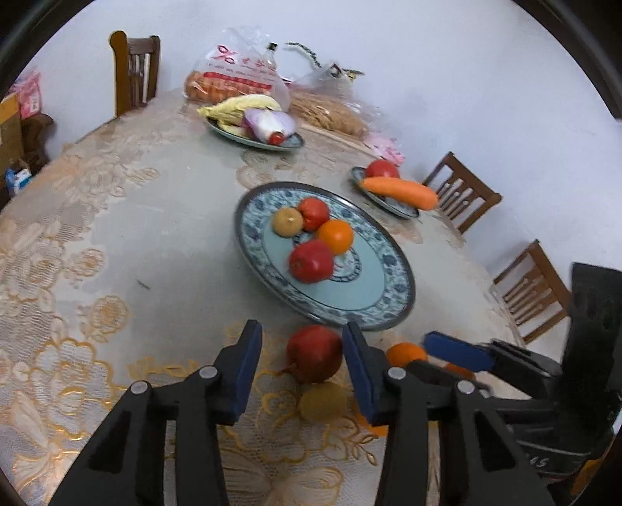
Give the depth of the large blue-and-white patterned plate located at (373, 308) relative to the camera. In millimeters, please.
182 mm

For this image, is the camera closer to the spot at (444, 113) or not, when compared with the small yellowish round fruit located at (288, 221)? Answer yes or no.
no

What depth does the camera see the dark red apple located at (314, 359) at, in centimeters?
11.0 cm

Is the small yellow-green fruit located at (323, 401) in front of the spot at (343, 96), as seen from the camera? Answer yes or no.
yes

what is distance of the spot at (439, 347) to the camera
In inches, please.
5.7 in

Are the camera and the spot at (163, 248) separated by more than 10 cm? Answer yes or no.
yes

